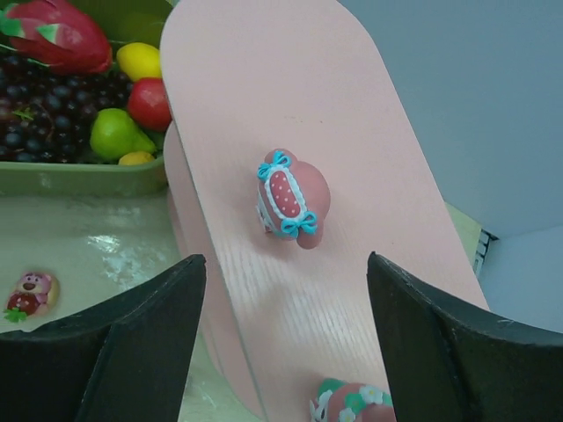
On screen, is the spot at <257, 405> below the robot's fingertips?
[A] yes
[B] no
A
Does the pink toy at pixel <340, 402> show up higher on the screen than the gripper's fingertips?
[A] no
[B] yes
A
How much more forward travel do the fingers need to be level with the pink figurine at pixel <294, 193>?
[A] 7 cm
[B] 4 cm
B
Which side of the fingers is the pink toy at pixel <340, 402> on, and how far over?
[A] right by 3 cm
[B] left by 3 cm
A
